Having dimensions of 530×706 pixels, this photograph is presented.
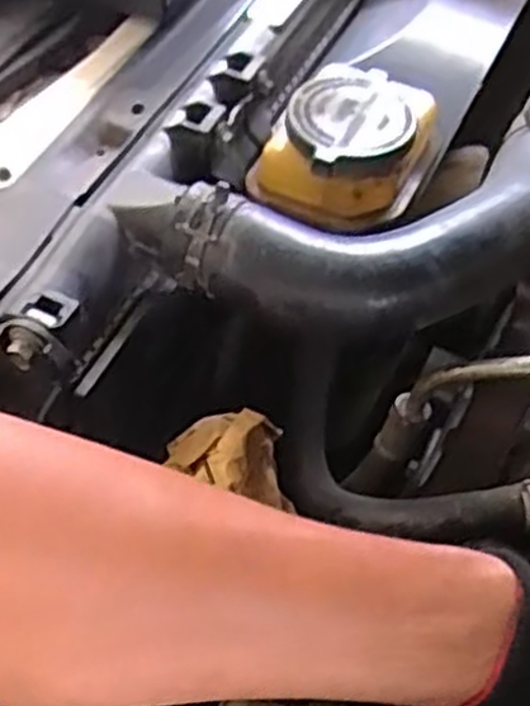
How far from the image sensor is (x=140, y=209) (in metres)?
0.429

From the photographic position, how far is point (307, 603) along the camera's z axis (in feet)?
0.935

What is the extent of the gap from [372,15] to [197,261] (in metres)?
0.280

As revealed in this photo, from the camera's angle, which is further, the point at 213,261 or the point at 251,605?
the point at 213,261

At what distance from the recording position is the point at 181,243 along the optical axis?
1.365 ft

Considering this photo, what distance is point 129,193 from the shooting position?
438mm

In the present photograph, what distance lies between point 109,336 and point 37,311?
0.045 metres

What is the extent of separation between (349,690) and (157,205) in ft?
0.803

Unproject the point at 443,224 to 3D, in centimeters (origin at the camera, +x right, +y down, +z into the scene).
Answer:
(8.4, -5.8, 43.4)

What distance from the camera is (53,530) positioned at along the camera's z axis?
0.807ft

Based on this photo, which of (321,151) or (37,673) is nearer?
(37,673)

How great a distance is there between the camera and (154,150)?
0.471 m

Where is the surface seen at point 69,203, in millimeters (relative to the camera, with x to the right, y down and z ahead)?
(-99, -73, 447)

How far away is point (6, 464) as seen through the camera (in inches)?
9.57

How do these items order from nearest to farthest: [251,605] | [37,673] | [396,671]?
[37,673]
[251,605]
[396,671]

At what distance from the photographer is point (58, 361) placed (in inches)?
15.27

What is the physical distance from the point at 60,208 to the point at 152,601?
242 mm

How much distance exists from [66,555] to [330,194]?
0.275m

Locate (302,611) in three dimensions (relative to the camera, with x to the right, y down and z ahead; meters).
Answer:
(0.013, 0.088, 0.284)

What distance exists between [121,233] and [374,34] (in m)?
0.260

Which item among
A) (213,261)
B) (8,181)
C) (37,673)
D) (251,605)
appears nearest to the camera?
(37,673)

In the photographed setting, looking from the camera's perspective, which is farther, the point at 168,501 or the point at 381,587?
the point at 381,587

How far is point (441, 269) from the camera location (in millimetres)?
418
